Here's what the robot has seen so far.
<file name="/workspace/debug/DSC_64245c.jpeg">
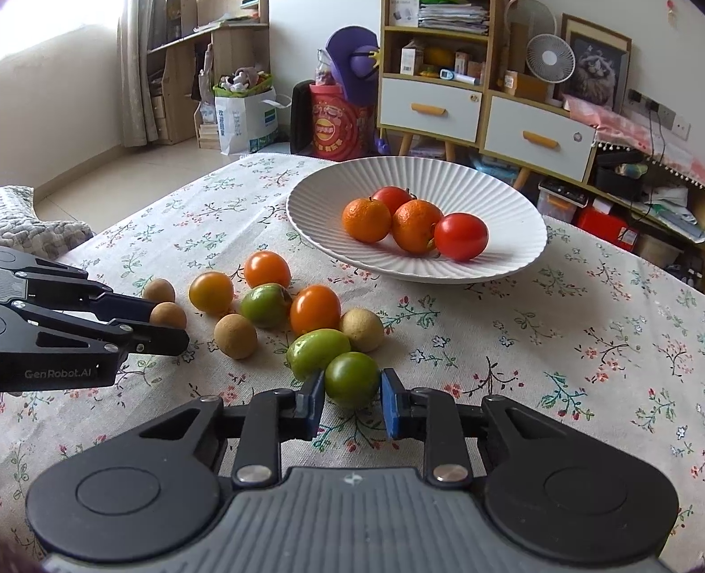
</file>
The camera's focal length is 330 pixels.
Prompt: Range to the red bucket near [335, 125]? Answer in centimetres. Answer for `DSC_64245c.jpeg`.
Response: 124.9 centimeters

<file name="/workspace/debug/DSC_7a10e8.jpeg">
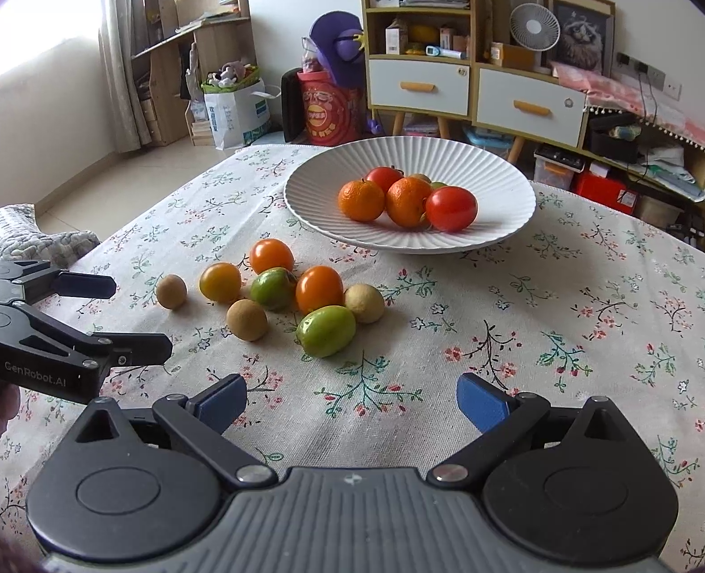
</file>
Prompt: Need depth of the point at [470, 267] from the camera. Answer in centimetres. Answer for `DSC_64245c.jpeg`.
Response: 21.0 centimeters

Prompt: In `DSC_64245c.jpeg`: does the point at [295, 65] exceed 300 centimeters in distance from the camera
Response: No

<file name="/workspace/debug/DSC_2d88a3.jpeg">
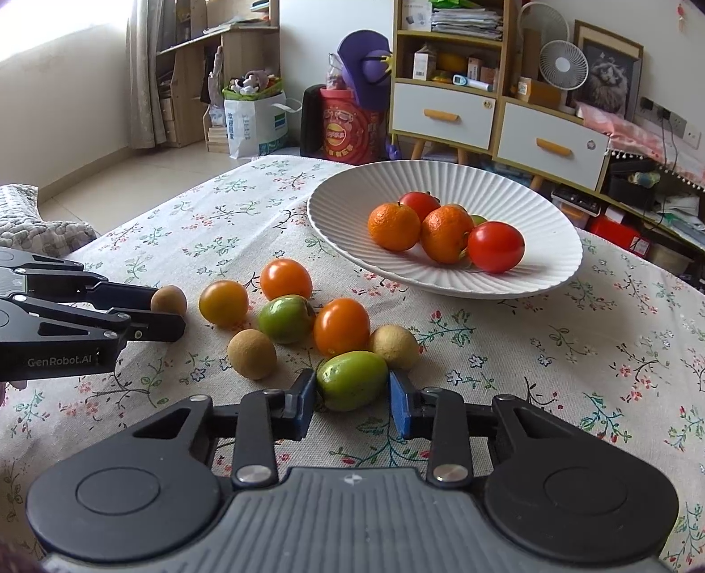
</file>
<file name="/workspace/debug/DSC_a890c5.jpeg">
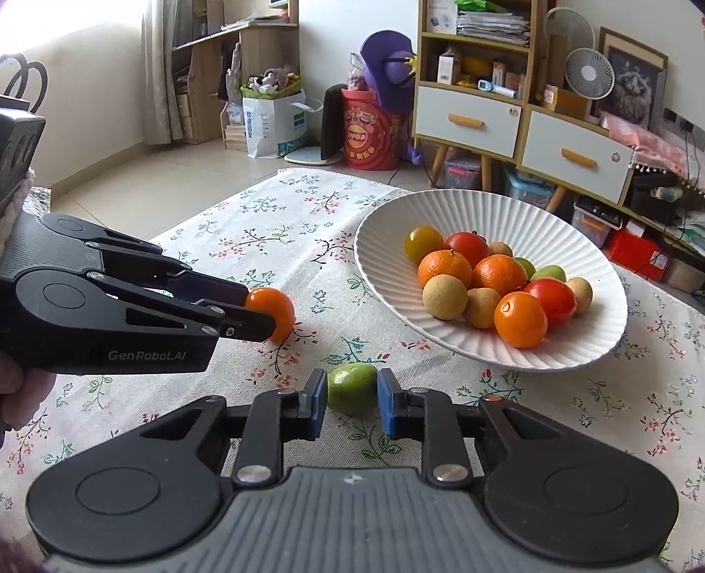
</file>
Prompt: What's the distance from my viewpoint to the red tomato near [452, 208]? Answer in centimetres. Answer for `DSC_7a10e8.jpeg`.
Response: 21.8 centimeters

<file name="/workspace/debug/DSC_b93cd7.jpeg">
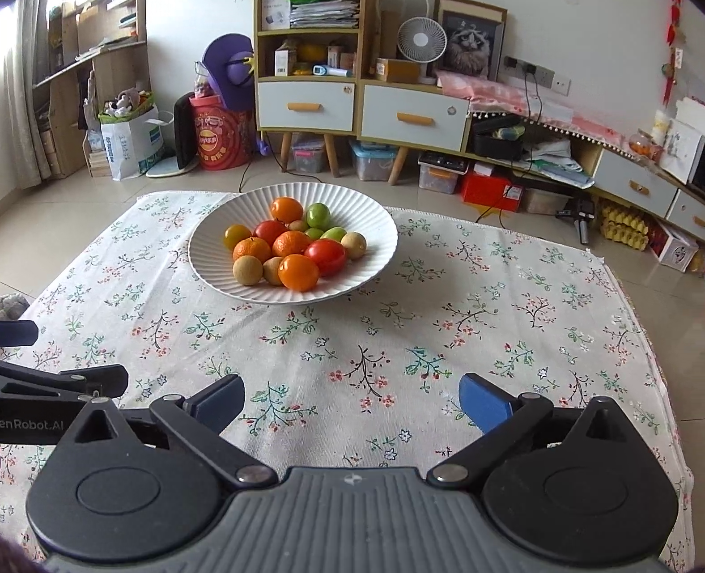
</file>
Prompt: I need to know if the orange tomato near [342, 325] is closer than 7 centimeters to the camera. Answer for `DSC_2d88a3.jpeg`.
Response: No

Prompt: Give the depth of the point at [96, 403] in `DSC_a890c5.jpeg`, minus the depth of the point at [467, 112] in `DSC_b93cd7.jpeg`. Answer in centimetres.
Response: -79.8 centimeters

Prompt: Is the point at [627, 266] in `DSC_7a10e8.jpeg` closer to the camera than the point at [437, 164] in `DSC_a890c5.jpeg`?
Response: Yes

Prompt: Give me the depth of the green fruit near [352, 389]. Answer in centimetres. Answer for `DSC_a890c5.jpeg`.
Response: 16.1 centimeters

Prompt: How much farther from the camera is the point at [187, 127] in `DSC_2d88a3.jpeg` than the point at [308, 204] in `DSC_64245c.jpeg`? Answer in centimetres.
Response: 151.3 centimeters

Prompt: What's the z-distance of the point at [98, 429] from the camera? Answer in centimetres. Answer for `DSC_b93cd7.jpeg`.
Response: 6.2 centimeters

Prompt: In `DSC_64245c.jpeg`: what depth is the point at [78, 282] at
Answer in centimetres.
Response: 14.9 centimeters

